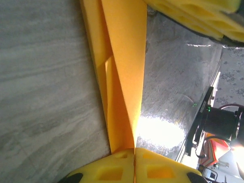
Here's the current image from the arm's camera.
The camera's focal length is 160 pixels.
fingertip distance (the sheet near (x=121, y=61))	0.056 m.
